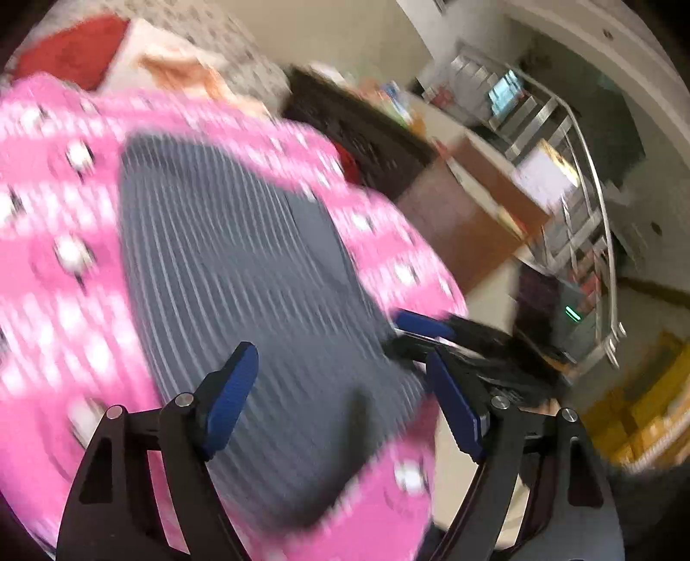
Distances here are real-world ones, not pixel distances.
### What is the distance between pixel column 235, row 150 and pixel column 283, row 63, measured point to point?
46.2 inches

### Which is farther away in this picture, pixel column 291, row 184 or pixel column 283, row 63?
pixel column 283, row 63

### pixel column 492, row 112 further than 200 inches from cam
no

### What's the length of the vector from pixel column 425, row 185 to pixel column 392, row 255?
15.5 inches

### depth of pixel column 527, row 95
68.0 inches

